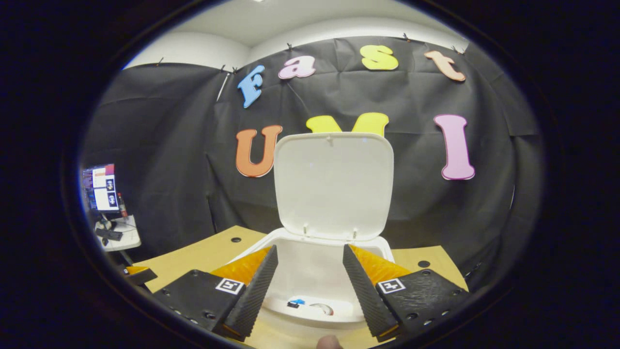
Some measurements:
How far does the camera sit from point (385, 167)? Roughly is fine.
20 cm
Depth reading at point (216, 100)? Roughly is fine.
89 cm
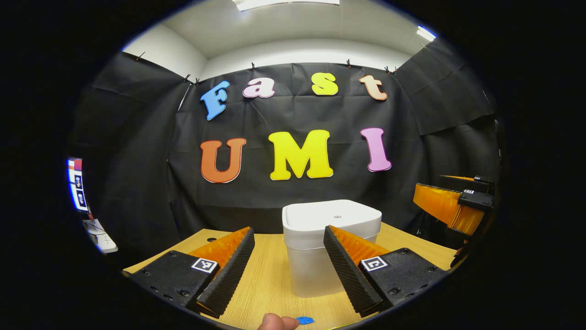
How far does the camera sit from point (375, 123)? Roughly is fine.
74 cm
Depth reading at point (223, 195)? Roughly is fine.
69 cm
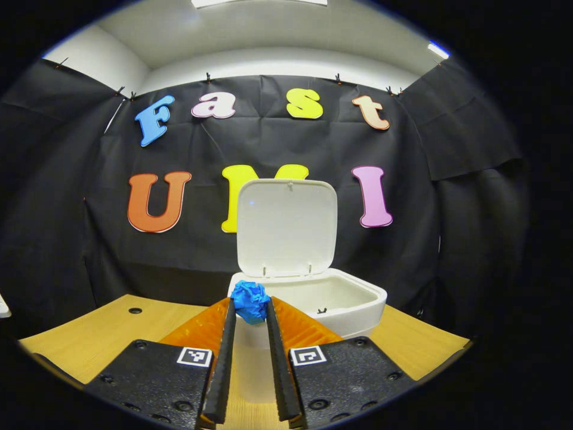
How far does the camera sit from point (168, 153)? Roughly is fine.
64 cm
Depth reading at point (172, 247)? Roughly is fine.
58 cm
